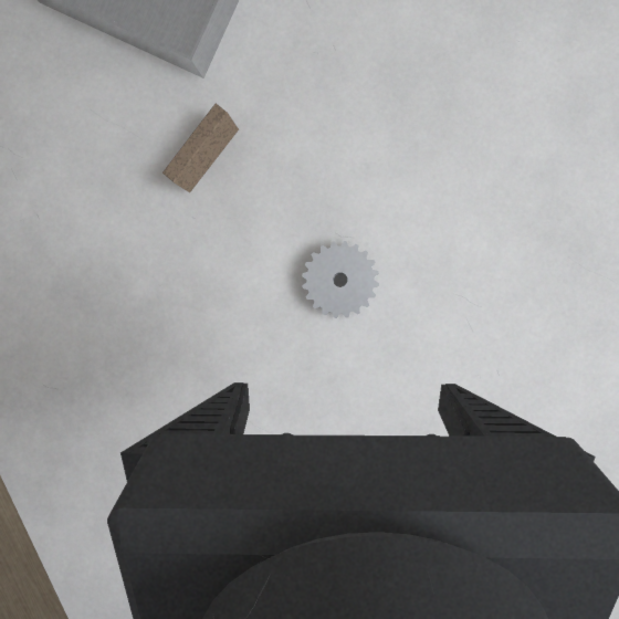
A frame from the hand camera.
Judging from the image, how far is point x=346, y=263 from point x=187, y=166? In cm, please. approximately 13.2 cm
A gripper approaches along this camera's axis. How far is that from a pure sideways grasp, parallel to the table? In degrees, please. approximately 84 deg
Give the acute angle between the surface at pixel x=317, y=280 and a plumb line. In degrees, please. approximately 90 deg
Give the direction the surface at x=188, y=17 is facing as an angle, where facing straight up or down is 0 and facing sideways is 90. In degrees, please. approximately 0 deg
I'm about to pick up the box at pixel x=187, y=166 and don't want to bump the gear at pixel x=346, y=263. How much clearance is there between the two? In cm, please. approximately 10.6 cm
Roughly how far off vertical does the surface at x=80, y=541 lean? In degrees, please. approximately 90 deg
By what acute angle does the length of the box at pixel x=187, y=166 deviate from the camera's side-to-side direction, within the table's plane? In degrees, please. approximately 50 deg
